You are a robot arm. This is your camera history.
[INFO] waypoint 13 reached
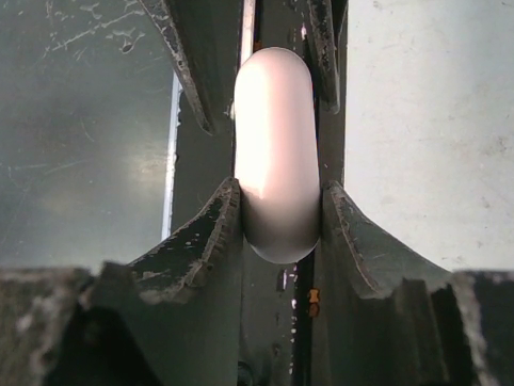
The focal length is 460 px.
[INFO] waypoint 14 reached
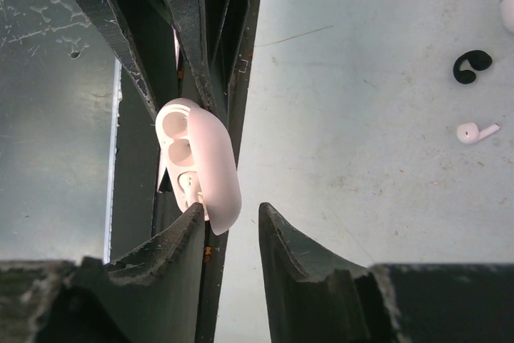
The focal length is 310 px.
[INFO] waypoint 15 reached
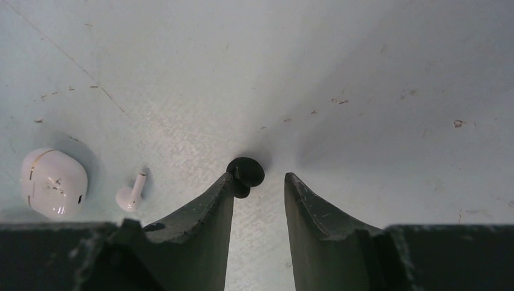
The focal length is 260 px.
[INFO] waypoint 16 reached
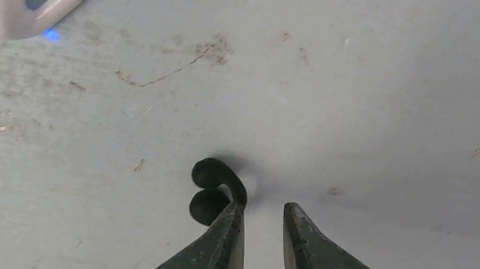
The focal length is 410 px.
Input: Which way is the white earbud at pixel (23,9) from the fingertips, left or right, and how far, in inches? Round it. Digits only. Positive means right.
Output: -3
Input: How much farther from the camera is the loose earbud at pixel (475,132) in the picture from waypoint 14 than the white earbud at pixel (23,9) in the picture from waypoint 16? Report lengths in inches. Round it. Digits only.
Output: 5
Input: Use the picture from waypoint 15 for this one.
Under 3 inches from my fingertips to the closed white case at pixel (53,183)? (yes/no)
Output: No
